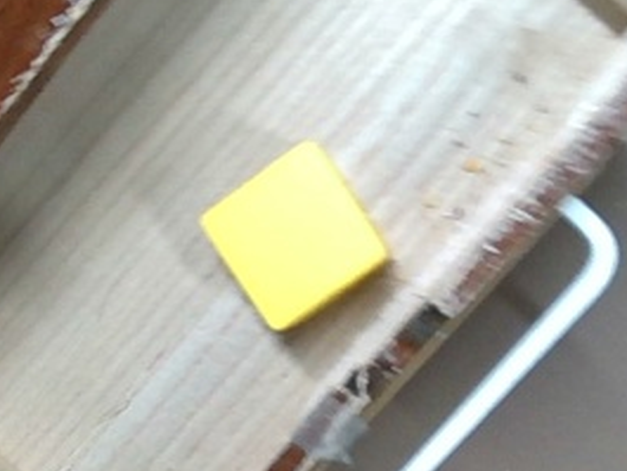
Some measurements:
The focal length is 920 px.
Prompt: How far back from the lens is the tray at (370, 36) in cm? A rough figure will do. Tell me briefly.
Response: About 37 centimetres from the camera.

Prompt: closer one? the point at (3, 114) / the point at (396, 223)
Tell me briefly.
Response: The point at (3, 114).

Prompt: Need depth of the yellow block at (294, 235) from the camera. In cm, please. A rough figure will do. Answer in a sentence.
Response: The camera is 32 centimetres from the yellow block at (294, 235).

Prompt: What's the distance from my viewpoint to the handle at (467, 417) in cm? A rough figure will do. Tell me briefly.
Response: Looks like 33 centimetres.

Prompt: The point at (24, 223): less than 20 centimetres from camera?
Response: No

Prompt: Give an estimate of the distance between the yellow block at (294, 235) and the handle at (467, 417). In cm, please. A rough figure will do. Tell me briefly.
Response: Looks like 9 centimetres.

